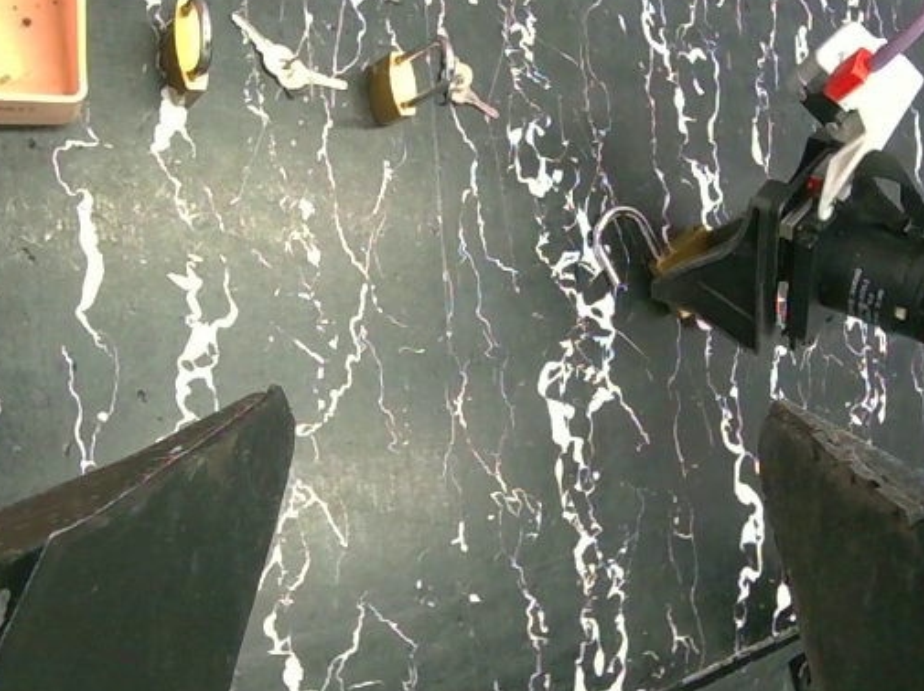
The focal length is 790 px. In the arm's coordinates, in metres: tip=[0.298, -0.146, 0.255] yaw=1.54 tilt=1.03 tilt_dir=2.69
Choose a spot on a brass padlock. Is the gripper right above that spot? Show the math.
Brass padlock: at (397, 92)
Going straight down, the gripper lands at: (216, 353)
Gap right in the picture ≈ 0.072 m
Gap up in the picture ≈ 0.120 m
Picture right, in the arm's axes = (cos(yaw), sin(yaw)) = (cos(1.54), sin(1.54)) = (0.031, 1.000)
Picture up, in the arm's axes = (-sin(yaw), cos(yaw)) = (-1.000, 0.031)
Move = gap right · picture right + gap up · picture up = 0.072 · (0.031, 1.000) + 0.120 · (-1.000, 0.031) = (-0.118, 0.076) m
Goal = tip + move = (0.298, -0.146) + (-0.118, 0.076) = (0.180, -0.070) m
Distance to move = √((-0.118)² + 0.076²) = 0.140 m
Lined up (within 0.02 m)? 0.140 ≥ 0.02, so no
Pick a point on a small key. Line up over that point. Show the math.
Small key: at (462, 92)
Going straight down, the gripper lands at: (216, 353)
Gap right in the picture ≈ 0.119 m
Gap up in the picture ≈ 0.134 m
Picture right, in the arm's axes = (cos(yaw), sin(yaw)) = (cos(1.54), sin(1.54)) = (0.031, 1.000)
Picture up, in the arm's axes = (-sin(yaw), cos(yaw)) = (-1.000, 0.031)
Move = gap right · picture right + gap up · picture up = 0.119 · (0.031, 1.000) + 0.134 · (-1.000, 0.031) = (-0.130, 0.123) m
Goal = tip + move = (0.298, -0.146) + (-0.130, 0.123) = (0.168, -0.023) m
Distance to move = √((-0.130)² + 0.123²) = 0.179 m
Already lined up (within 0.02 m)? 0.179 ≥ 0.02, so no
